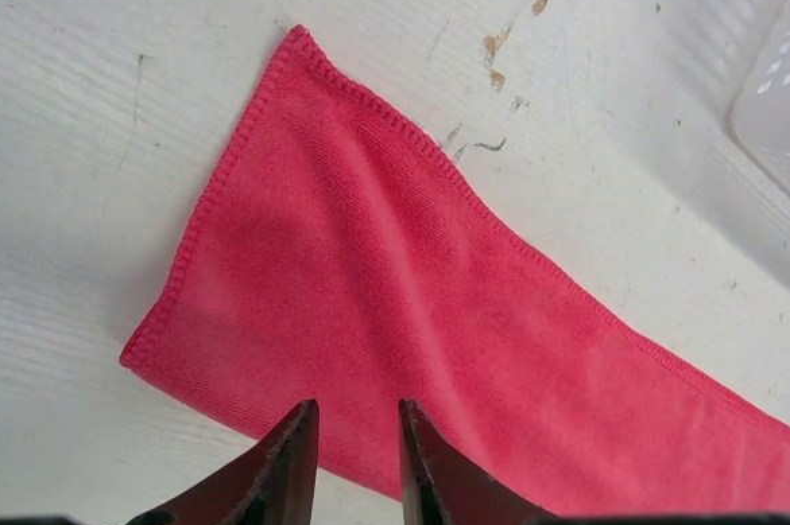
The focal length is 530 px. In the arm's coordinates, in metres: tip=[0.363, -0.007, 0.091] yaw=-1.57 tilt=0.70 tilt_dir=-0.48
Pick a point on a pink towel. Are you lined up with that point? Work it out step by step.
Pink towel: at (345, 275)
Spot straight below the gripper: (297, 337)
Error right in the image ≈ 0.021 m
Error up in the image ≈ 0.026 m
Image right, in the arm's axes = (cos(yaw), sin(yaw)) = (cos(-1.57), sin(-1.57)) = (0.001, -1.000)
Image up, in the arm's axes = (-sin(yaw), cos(yaw)) = (1.000, 0.001)
Move = error right * image right + error up * image up = 0.021 * (0.001, -1.000) + 0.026 * (1.000, 0.001) = (0.026, -0.021) m
New position = tip + move = (0.363, -0.007) + (0.026, -0.021) = (0.389, -0.028) m
Distance to move = sqrt(0.026^2 + (-0.021)^2) = 0.033 m
Lined up (within 0.02 m)? 0.033 >= 0.02, so no
